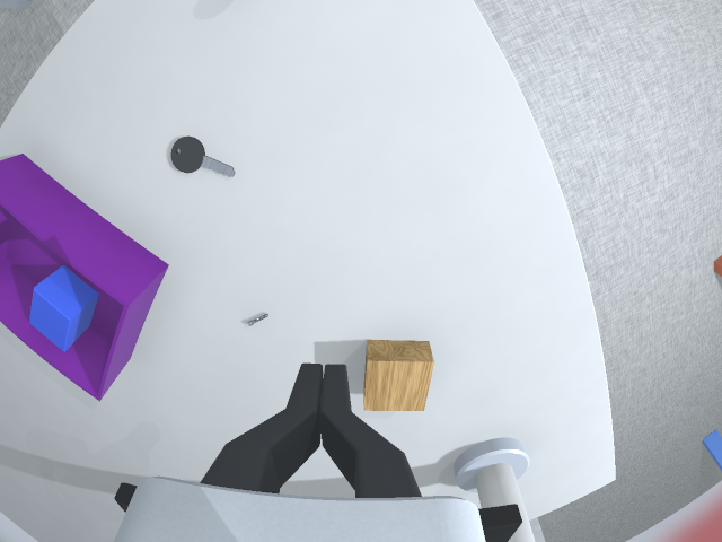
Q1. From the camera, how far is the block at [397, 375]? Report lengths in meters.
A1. 0.286

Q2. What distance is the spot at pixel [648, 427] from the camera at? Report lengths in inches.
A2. 59.9

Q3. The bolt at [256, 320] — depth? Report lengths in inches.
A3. 11.6

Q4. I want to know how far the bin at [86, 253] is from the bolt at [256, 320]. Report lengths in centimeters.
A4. 14.6

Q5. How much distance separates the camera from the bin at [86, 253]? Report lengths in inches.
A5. 8.6

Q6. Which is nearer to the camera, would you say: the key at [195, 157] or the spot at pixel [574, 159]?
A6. key at [195, 157]

